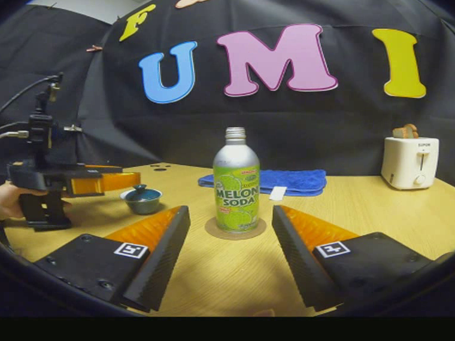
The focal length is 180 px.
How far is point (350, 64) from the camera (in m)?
0.396
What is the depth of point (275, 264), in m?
0.156
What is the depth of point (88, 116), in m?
0.646
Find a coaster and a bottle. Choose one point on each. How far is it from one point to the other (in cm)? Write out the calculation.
Coaster: at (233, 236), depth ~ 22.5 cm
Bottle: at (236, 161), depth ~ 23.0 cm
Gap in the image plane ~ 12.1 cm
Depth gap = 23.0 - 22.5 = 0.5 cm
Distance = sqrt(gap in the image plane**2 + depth gap**2) = sqrt(12.1**2 + 0.5**2) = 12.1 cm
